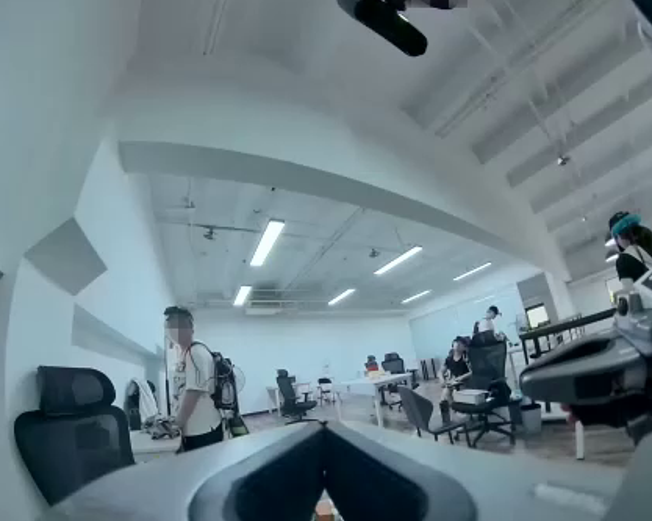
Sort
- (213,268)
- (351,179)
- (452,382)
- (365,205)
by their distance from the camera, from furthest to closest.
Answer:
(213,268) → (452,382) → (365,205) → (351,179)

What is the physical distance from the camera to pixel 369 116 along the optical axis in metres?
1.98

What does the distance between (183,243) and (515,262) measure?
715.8 cm

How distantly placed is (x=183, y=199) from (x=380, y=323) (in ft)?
16.08

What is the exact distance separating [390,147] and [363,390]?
3059 millimetres

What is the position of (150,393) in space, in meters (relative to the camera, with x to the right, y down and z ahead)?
(-1.718, 1.233, 1.706)

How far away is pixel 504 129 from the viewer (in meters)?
2.66

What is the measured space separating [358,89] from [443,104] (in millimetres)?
939

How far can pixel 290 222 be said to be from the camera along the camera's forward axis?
3560 millimetres

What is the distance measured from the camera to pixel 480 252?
5035 mm

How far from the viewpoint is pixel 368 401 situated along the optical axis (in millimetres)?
4413

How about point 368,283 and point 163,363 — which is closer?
point 163,363

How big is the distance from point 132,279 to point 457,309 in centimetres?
628.6

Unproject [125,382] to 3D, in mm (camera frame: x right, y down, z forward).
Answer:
(-1857, 1052, 1553)

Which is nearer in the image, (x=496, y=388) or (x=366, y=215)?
(x=496, y=388)

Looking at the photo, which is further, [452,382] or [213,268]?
[213,268]

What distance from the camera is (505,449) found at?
1435mm

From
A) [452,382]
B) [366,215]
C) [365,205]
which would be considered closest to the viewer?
[365,205]

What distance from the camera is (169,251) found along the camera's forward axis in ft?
10.79

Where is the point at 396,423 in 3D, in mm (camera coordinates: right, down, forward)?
(1105, 2426, 2957)

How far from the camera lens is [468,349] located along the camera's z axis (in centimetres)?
239.1

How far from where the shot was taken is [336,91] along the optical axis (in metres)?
1.91

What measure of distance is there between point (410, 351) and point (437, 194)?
181.49 inches
